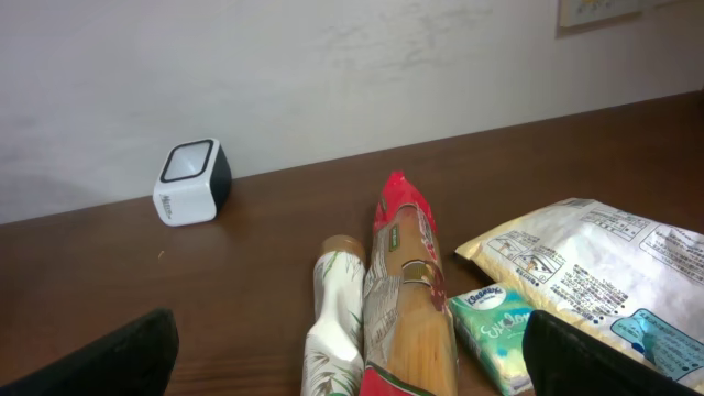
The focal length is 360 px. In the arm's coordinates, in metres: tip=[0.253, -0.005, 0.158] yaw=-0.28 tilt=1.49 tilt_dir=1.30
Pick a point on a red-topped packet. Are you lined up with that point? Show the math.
Red-topped packet: at (409, 333)
Where the gripper would land if it went straight down: below the image
Gap right in the image ≈ 0.015 m
Gap up in the image ≈ 0.085 m
Image right, in the arm's axes = (cos(yaw), sin(yaw)) = (cos(-0.28), sin(-0.28)) = (0.961, -0.276)
Image up, in the arm's axes = (-sin(yaw), cos(yaw)) = (0.276, 0.961)
Move = gap right · image right + gap up · image up = 0.015 · (0.961, -0.276) + 0.085 · (0.276, 0.961) = (0.038, 0.078) m
Goal = tip + move = (0.253, -0.005) + (0.038, 0.078) = (0.291, 0.073) m
Distance to move = √(0.038² + 0.078²) = 0.087 m
Lined up (within 0.02 m)? 0.087 ≥ 0.02, so no
